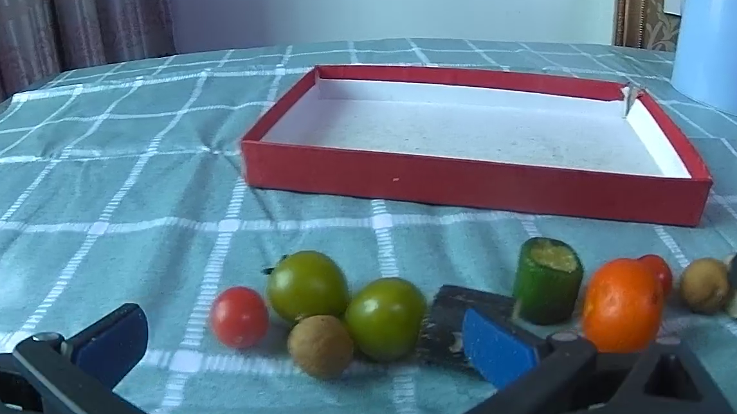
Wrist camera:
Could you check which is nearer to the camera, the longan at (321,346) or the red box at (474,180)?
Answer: That would be the longan.
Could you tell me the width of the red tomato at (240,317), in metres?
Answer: Probably around 0.026 m.
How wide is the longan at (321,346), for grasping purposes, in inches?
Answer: Probably around 1.0 in.
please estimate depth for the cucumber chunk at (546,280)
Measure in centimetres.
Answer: I'd estimate 18.8 cm.
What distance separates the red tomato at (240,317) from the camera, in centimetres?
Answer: Approximately 19.5 cm.
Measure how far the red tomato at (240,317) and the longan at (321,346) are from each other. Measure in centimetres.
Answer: 3.9 cm
